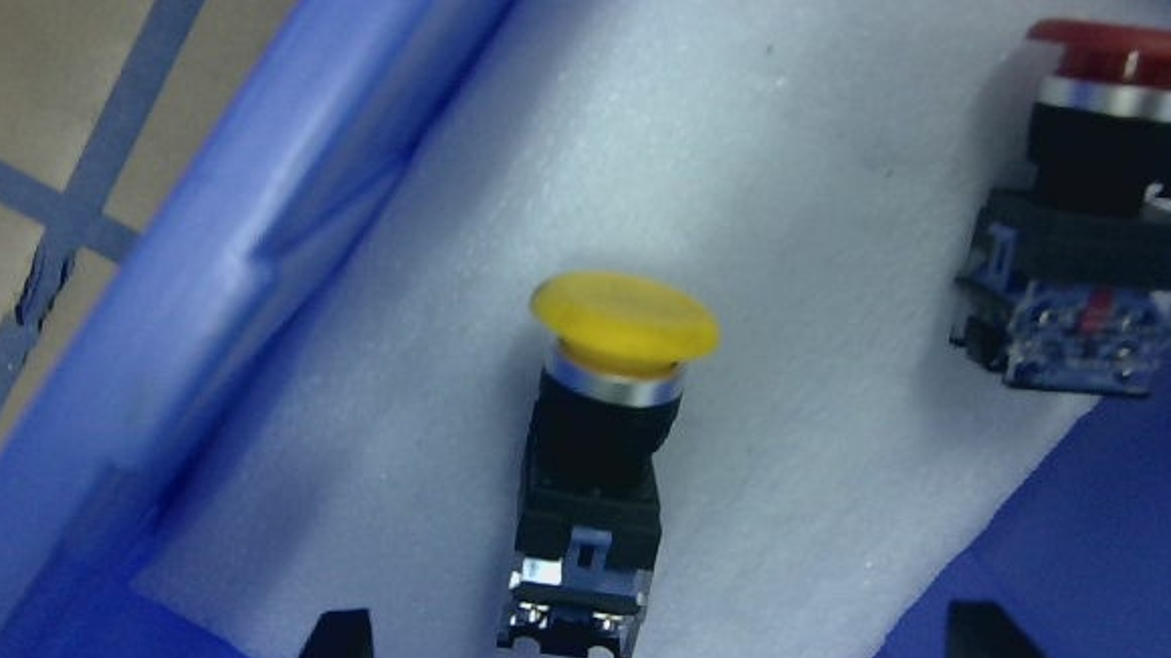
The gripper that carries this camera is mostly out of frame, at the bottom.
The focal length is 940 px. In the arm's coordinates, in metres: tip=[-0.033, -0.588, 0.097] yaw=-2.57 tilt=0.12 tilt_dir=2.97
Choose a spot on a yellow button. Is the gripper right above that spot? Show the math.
Yellow button: at (628, 325)
Where the gripper would land: (630, 561)
Offset right in the image ≈ 0.000 m
Offset up in the image ≈ 0.048 m
Image right, in the arm's axes = (cos(yaw), sin(yaw)) = (cos(-2.57), sin(-2.57)) = (-0.841, -0.541)
Image up, in the arm's axes = (-sin(yaw), cos(yaw)) = (0.541, -0.841)
Move = offset right × image right + offset up × image up = 0.000 × (-0.841, -0.541) + 0.048 × (0.541, -0.841) = (0.026, -0.040) m
Goal = tip + move = (-0.033, -0.588) + (0.026, -0.040) = (-0.007, -0.628) m
Length of the move = √(0.026² + (-0.040)²) = 0.048 m
Lined up (within 0.02 m)? 0.048 ≥ 0.02, so no
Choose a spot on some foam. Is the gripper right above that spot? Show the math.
Foam: at (756, 89)
Where the gripper would land: (630, 561)
Offset right in the image ≈ 0.033 m
Offset up in the image ≈ 0.090 m
Image right, in the arm's axes = (cos(yaw), sin(yaw)) = (cos(-2.57), sin(-2.57)) = (-0.841, -0.541)
Image up, in the arm's axes = (-sin(yaw), cos(yaw)) = (0.541, -0.841)
Move = offset right × image right + offset up × image up = 0.033 × (-0.841, -0.541) + 0.090 × (0.541, -0.841) = (0.021, -0.094) m
Goal = tip + move = (-0.033, -0.588) + (0.021, -0.094) = (-0.012, -0.682) m
Length of the move = √(0.021² + (-0.094)²) = 0.096 m
Lined up (within 0.02 m)? 0.096 ≥ 0.02, so no
